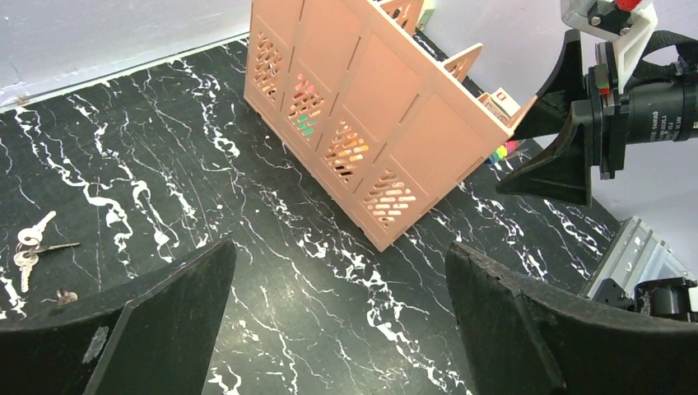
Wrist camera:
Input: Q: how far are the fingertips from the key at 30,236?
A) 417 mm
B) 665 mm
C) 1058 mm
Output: A
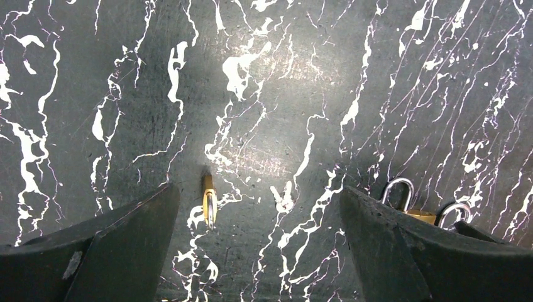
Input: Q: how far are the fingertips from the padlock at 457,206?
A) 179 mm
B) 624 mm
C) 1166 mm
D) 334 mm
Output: D
